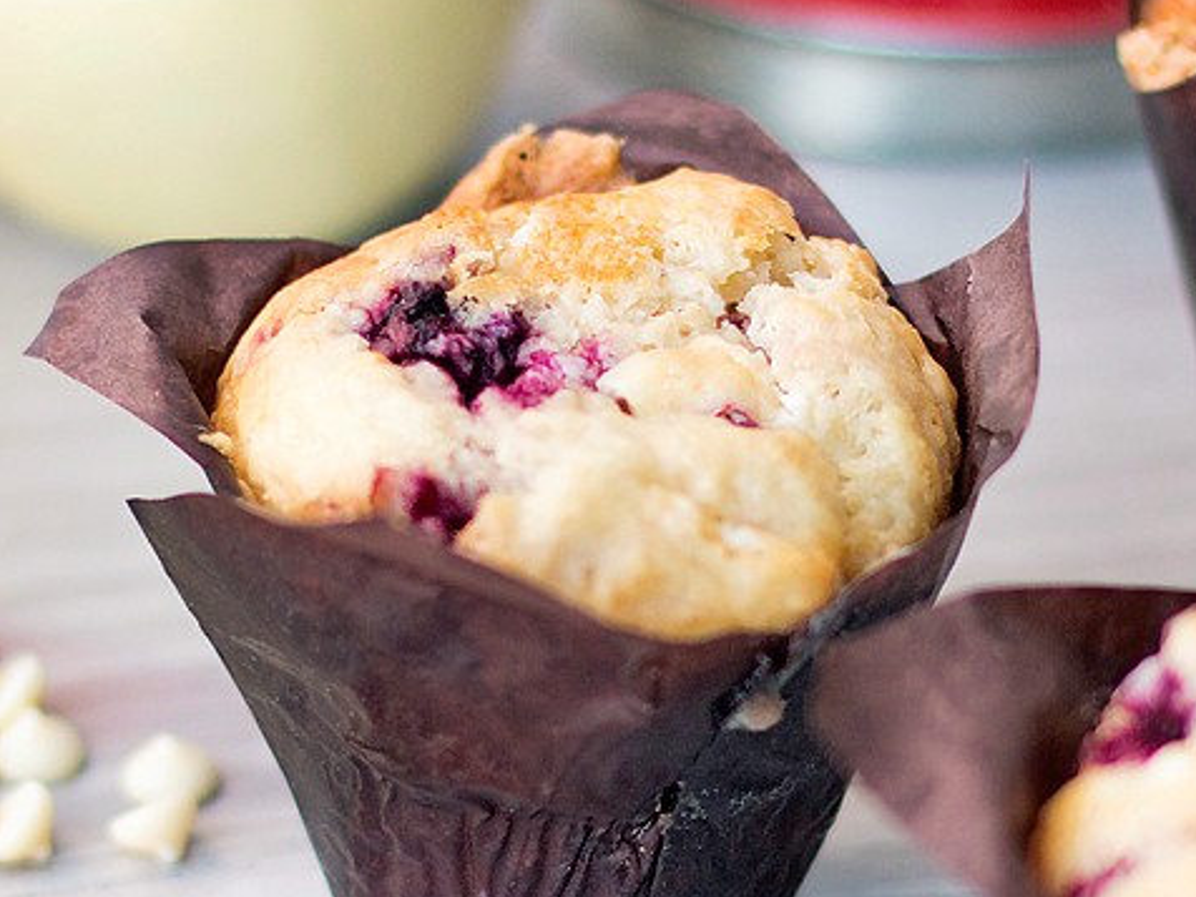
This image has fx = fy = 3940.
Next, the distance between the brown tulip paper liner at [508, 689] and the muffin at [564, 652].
0.010m
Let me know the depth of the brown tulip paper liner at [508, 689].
0.378m
